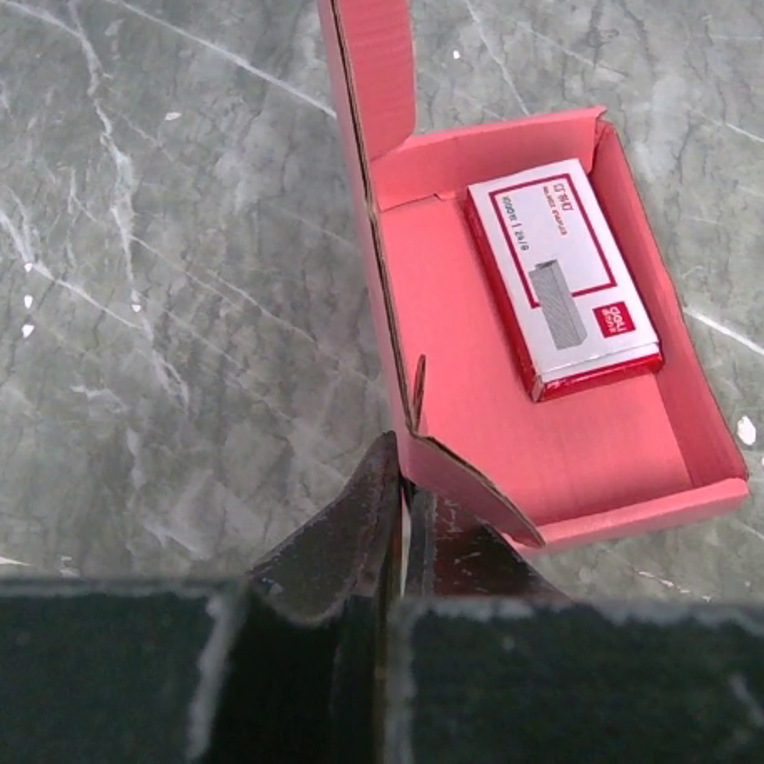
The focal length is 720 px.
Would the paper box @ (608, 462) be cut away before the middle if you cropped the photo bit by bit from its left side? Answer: no
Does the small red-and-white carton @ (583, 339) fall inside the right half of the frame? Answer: yes
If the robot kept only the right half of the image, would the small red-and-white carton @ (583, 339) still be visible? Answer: yes
